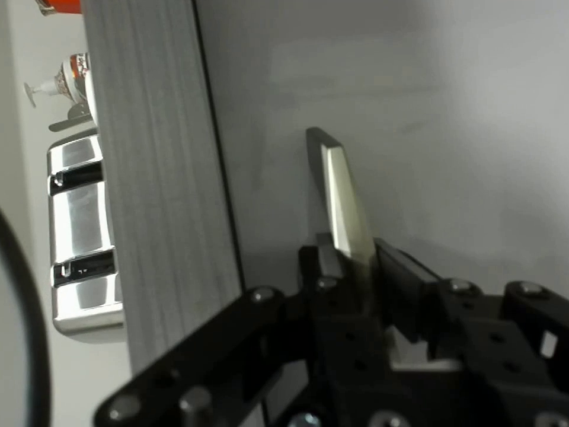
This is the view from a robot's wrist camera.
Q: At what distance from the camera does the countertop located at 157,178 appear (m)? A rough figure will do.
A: 0.14 meters.
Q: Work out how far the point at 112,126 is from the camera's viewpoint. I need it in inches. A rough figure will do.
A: 6 inches.
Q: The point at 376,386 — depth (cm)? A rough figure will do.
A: 8 centimeters.
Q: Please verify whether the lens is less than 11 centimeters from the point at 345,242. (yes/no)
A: No.
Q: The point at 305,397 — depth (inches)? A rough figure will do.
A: 4 inches.
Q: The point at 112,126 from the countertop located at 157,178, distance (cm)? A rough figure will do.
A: 2 centimeters.
